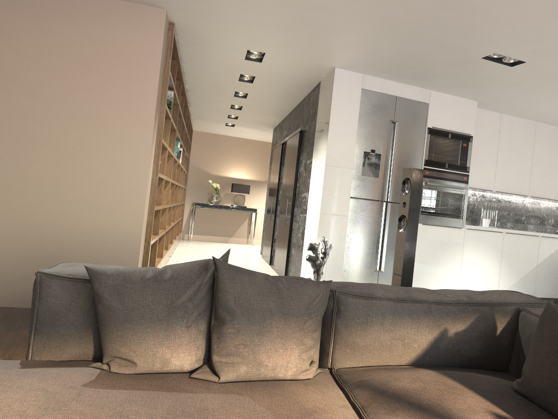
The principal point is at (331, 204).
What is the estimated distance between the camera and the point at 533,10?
10.7 feet

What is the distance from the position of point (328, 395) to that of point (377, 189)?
3.86 m

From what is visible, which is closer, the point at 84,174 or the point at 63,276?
the point at 63,276

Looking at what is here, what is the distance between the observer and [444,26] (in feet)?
12.1

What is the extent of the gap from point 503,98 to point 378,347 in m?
4.46

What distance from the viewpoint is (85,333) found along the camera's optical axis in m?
1.63

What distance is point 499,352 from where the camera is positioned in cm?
201

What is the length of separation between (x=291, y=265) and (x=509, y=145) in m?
3.29

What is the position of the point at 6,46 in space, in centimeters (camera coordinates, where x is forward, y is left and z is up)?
(366, 249, 121)

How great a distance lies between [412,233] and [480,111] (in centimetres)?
409

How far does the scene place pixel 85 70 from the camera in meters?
3.80

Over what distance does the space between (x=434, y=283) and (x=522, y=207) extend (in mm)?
2213

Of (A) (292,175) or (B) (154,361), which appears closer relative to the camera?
(B) (154,361)

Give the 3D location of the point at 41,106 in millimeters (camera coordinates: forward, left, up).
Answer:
(3727, 2254, 766)

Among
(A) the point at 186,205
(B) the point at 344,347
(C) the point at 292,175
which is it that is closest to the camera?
(B) the point at 344,347

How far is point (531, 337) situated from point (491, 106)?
14.9 ft

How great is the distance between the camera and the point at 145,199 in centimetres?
392

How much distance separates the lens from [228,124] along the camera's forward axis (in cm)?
968

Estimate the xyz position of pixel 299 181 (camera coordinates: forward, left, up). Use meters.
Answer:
(6.28, 0.42, 0.31)

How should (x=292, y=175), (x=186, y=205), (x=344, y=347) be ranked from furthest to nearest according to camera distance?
(x=186, y=205) → (x=292, y=175) → (x=344, y=347)

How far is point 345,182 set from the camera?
5125 mm

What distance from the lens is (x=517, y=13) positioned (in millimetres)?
3352

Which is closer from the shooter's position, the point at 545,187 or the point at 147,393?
the point at 147,393
